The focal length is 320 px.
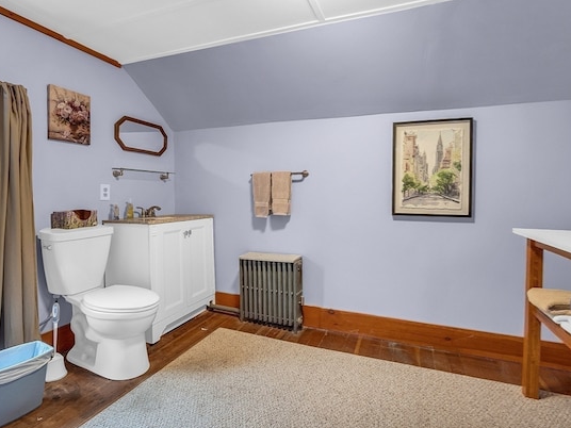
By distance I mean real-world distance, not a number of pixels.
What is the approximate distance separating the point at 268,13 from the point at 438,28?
3.09ft

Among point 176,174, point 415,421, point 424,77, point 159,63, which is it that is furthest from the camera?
point 176,174

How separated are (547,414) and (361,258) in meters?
1.27

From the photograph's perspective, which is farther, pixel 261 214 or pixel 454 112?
pixel 261 214

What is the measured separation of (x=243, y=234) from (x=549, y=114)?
2.28 metres

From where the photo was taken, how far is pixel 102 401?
1.65 metres

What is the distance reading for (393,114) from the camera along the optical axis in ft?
7.57

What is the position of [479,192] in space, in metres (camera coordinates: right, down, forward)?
(1.28, -0.14, 2.15)

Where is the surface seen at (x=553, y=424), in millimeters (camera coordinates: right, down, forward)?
(1176, 924, 1453)

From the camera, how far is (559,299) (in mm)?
1410

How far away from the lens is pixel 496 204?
2.12 m

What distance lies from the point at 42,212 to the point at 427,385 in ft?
8.11

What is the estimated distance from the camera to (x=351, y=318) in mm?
2488

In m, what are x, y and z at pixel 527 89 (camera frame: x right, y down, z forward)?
(1.46, -0.75, 1.96)

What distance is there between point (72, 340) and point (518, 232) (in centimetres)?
274

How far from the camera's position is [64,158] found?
83.3 inches

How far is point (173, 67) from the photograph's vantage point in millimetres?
2417

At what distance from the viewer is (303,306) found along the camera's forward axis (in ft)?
8.57

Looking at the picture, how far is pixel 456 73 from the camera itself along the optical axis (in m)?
1.99

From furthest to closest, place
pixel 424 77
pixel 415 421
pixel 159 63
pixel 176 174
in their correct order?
pixel 176 174 → pixel 159 63 → pixel 424 77 → pixel 415 421

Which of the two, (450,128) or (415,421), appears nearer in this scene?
(415,421)

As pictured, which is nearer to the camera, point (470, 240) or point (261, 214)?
point (470, 240)

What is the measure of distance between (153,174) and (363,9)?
6.79 feet
